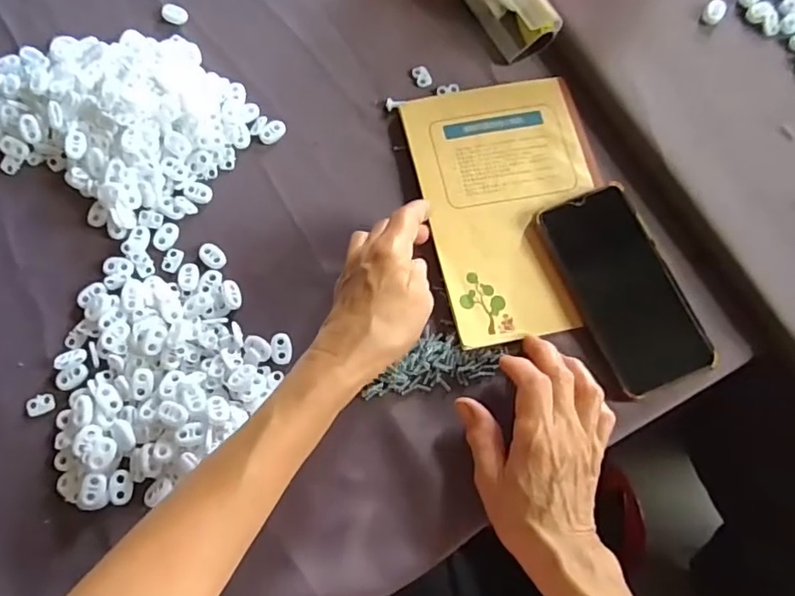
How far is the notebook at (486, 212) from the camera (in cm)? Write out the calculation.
Edges: (486, 86), (553, 334)
True span ≈ 20.1 cm
Span in pixels = sqrt((553 - 486)^2 + (334 - 86)^2) = 257 px
Focal length ≈ 550 px
Distance = focal length * true span / span in pixels = 550 * 20.1 / 257 = 43.0 cm
